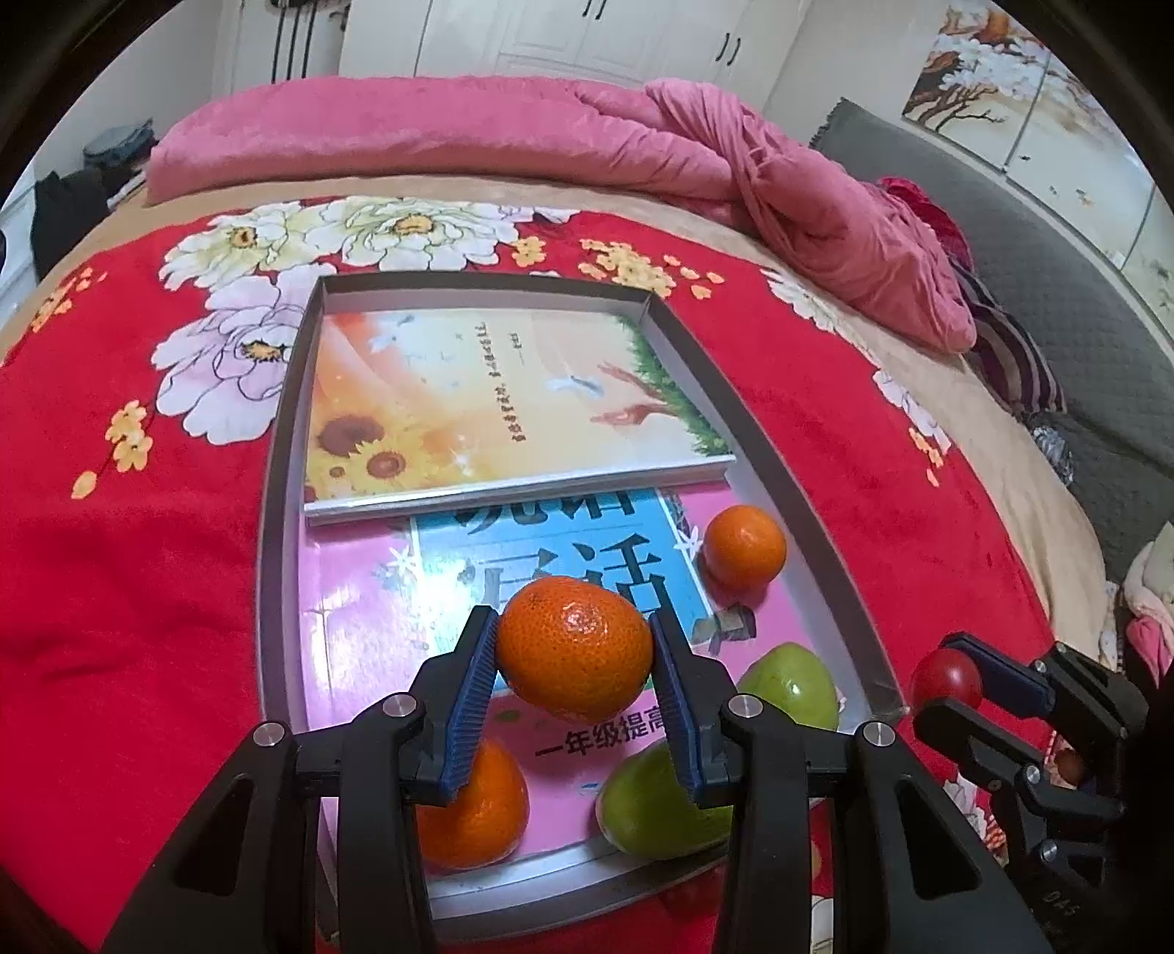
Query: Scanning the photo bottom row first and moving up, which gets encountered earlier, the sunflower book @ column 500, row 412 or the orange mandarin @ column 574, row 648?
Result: The orange mandarin
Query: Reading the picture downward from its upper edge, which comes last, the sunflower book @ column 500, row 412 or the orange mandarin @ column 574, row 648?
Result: The orange mandarin
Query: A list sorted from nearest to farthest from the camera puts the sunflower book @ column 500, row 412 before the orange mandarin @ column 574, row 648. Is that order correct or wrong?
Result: Wrong
